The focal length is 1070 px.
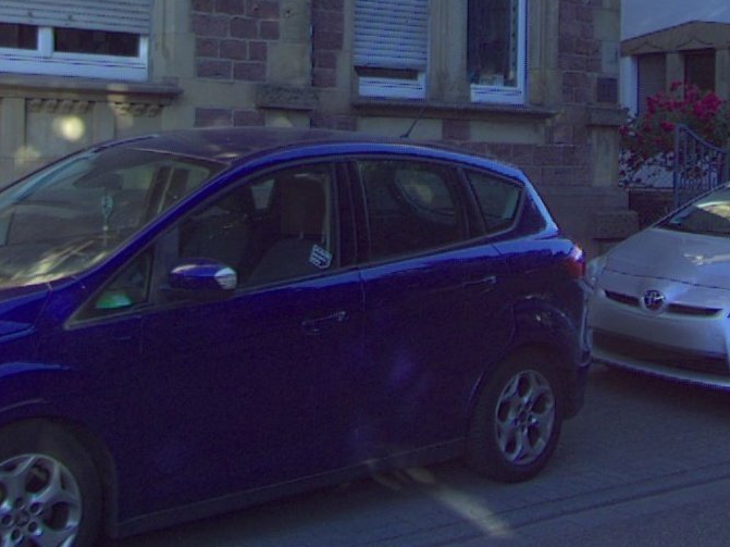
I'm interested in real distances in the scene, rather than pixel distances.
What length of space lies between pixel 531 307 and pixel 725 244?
2.37m

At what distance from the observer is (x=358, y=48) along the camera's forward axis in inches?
377

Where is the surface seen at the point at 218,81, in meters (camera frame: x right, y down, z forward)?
(-1.13, -1.40, 8.04)

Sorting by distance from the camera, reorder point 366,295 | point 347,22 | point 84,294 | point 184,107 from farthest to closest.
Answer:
1. point 347,22
2. point 184,107
3. point 366,295
4. point 84,294

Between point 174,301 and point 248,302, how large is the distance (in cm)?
36

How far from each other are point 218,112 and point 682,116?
7.58 m

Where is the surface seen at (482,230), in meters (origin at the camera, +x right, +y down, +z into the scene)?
(0.54, -0.21, 5.27)

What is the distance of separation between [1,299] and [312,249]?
137 cm

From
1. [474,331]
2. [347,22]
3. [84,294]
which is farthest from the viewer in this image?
[347,22]

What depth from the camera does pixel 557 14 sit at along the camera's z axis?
10.9 metres

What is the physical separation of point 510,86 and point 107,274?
7740 millimetres

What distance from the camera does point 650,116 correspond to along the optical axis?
47.1ft

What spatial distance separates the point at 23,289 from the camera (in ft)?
12.0

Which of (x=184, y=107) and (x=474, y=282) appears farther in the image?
(x=184, y=107)

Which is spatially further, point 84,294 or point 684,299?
point 684,299

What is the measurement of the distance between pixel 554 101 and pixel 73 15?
210 inches

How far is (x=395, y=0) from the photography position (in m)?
9.77

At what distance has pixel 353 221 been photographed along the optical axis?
4.65 meters

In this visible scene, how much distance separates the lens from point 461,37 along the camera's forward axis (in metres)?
11.7

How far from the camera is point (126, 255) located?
3.89m

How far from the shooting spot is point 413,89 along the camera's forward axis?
32.9 ft

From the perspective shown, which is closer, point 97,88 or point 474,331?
point 474,331

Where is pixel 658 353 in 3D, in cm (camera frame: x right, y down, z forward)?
(175, 45, 706)
